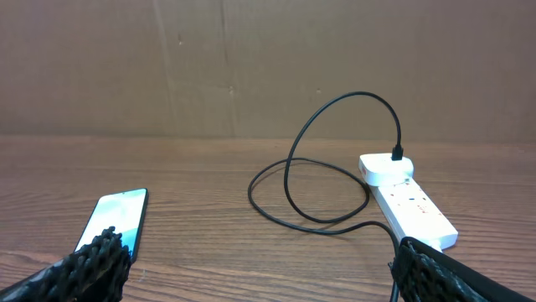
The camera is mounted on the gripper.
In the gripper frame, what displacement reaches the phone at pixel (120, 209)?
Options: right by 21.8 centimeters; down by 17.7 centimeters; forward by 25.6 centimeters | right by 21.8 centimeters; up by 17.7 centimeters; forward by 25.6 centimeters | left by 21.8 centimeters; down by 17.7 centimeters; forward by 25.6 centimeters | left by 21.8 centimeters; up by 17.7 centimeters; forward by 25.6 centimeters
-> left by 21.8 centimeters; down by 17.7 centimeters; forward by 25.6 centimeters
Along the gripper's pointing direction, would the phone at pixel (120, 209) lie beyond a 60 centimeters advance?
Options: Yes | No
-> No
